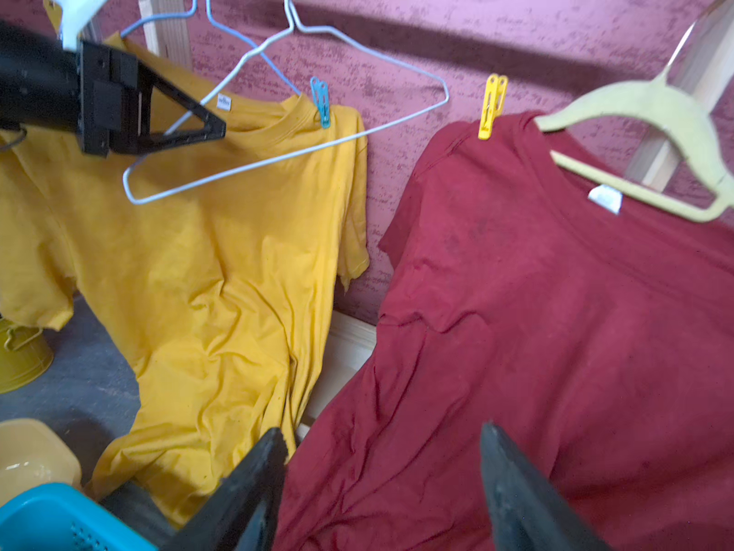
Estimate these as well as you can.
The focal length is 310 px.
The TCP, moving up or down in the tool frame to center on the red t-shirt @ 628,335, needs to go 7 centimetres down.
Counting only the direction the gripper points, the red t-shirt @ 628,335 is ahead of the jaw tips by 14 centimetres.
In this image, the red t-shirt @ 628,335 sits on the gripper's right.
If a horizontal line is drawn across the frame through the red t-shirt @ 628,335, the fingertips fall below it.
